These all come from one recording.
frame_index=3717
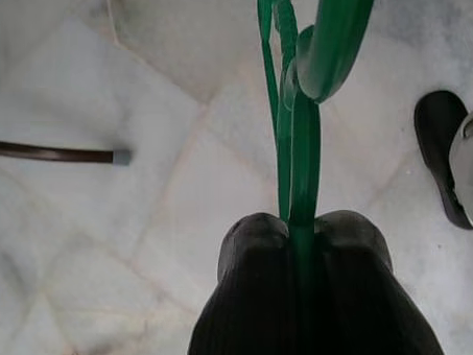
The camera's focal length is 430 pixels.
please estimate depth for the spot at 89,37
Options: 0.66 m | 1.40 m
0.66 m
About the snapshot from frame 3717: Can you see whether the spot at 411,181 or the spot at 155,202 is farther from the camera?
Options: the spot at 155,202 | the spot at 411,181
the spot at 155,202
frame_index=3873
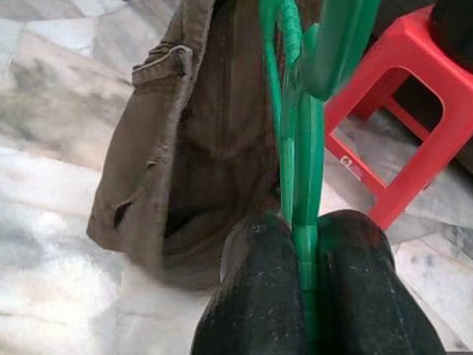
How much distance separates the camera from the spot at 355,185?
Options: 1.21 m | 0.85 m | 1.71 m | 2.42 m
1.21 m
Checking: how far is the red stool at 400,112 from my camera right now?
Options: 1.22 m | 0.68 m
1.22 m
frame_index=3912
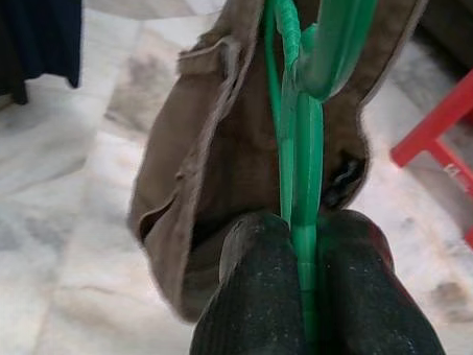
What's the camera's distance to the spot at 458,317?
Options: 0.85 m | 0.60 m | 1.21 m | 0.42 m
0.85 m
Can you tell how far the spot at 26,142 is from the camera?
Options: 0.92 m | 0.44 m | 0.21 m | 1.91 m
0.92 m
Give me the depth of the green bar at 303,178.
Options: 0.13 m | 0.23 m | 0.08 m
0.08 m
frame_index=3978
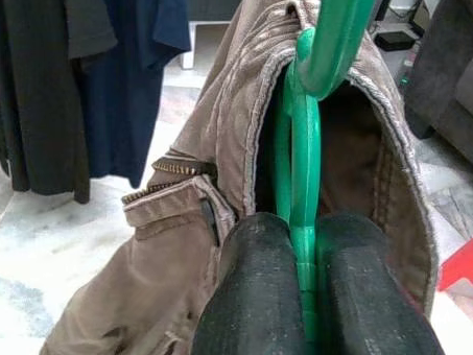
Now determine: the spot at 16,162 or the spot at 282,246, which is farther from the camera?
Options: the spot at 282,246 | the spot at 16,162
the spot at 16,162
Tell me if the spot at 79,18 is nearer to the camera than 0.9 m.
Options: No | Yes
Yes
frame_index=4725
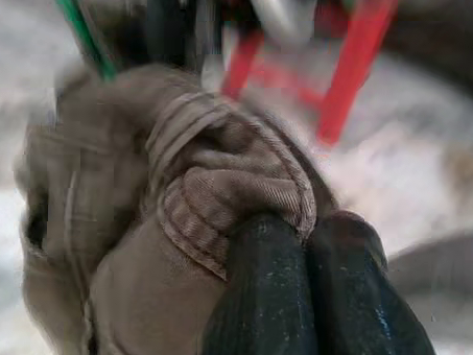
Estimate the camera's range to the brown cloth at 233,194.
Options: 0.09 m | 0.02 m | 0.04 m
0.09 m
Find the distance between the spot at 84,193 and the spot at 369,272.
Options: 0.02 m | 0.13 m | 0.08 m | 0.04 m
0.13 m
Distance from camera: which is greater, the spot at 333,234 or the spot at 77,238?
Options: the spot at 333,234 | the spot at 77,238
the spot at 77,238
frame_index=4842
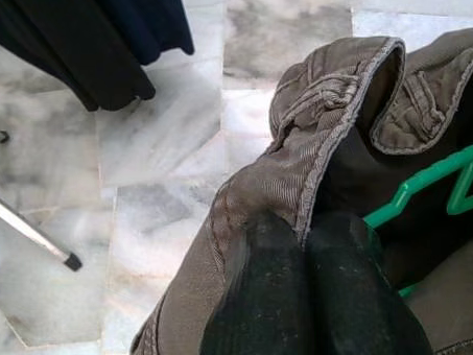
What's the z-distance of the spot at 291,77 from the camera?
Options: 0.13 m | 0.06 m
0.13 m
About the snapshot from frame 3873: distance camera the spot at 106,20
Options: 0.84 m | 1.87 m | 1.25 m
1.25 m
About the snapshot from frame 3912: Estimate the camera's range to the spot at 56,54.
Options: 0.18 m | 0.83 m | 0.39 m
0.83 m
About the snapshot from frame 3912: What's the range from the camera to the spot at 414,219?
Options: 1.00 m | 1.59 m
1.00 m
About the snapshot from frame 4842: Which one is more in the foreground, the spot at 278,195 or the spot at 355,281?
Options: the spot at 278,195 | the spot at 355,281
the spot at 355,281
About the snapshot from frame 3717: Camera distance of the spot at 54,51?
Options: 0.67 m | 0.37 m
0.67 m
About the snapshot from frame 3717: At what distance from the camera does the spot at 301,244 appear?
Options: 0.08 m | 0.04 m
0.08 m
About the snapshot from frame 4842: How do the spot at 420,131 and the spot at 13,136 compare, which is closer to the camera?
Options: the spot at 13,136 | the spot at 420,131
the spot at 420,131
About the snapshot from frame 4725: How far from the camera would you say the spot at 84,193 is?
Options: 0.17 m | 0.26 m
0.17 m
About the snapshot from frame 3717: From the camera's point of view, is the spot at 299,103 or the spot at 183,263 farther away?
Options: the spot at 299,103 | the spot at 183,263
the spot at 183,263
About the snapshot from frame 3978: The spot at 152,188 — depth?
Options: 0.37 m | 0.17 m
0.17 m
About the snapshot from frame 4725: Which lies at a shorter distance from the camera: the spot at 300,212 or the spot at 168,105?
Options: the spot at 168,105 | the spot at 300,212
the spot at 300,212
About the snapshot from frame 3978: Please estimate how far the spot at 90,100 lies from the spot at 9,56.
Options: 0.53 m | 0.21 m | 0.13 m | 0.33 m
0.13 m
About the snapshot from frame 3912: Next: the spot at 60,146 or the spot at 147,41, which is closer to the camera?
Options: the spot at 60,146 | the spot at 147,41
the spot at 60,146
